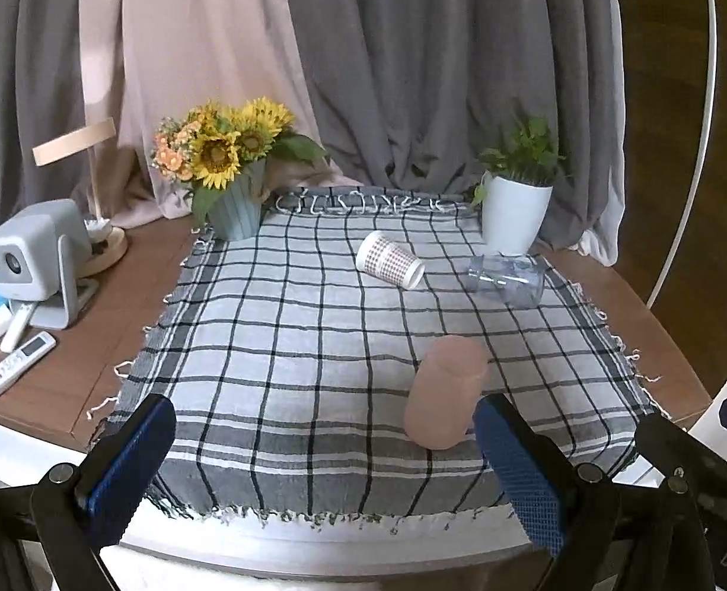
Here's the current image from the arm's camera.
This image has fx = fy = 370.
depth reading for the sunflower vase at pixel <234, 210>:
25.5 inches
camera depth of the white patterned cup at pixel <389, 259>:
21.9 inches
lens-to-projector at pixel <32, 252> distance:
13.9 inches
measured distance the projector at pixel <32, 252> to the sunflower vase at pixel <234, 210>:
15.0 inches
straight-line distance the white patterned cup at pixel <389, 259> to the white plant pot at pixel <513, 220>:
10.9 inches
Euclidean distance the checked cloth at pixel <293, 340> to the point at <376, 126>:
19.3 inches
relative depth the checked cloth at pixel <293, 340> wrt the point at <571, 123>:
-4.6 inches
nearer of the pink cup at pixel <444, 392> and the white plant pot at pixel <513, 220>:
The pink cup
